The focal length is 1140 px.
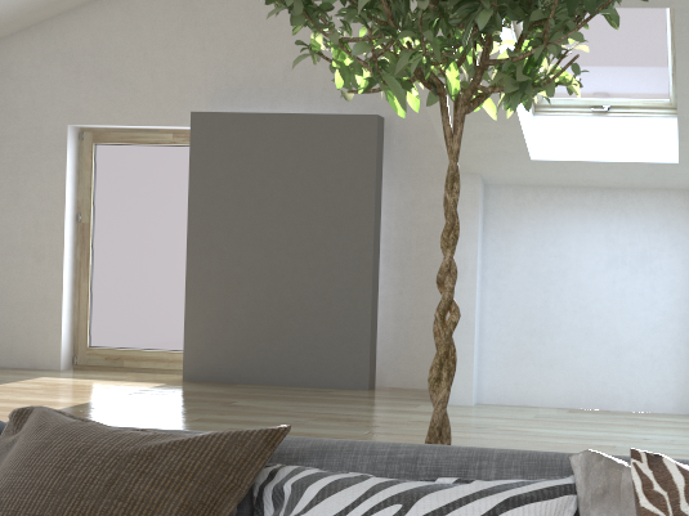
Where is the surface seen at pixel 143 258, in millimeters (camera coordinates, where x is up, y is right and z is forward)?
(-6, -1745, 10607)

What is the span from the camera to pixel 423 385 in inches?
377

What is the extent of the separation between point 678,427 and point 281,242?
12.4ft

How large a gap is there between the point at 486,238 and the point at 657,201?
4.31 ft

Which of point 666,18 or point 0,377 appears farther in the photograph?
point 0,377

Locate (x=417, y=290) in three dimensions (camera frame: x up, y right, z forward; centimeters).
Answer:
(-27, 61, 959)

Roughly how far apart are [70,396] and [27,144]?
304 cm

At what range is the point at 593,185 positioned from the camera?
830cm

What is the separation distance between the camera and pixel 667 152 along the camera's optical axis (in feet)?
25.5

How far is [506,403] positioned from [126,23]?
4.78 meters

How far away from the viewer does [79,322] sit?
10.8m

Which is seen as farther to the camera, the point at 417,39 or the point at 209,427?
the point at 209,427

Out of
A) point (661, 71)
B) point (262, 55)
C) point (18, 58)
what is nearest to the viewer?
point (661, 71)

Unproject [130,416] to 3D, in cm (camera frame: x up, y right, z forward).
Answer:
(-101, -133, 756)

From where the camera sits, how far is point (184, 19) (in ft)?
33.8

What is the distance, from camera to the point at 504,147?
314 inches

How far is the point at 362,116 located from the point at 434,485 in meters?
7.81

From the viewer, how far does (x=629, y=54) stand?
7307 mm

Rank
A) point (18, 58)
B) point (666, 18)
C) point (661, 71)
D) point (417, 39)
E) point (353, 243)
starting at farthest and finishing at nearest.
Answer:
point (18, 58)
point (353, 243)
point (661, 71)
point (666, 18)
point (417, 39)

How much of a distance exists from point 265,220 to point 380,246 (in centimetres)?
96

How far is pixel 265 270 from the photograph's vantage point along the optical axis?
968 cm

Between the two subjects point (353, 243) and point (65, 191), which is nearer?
point (353, 243)

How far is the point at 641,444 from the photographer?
6.57 metres
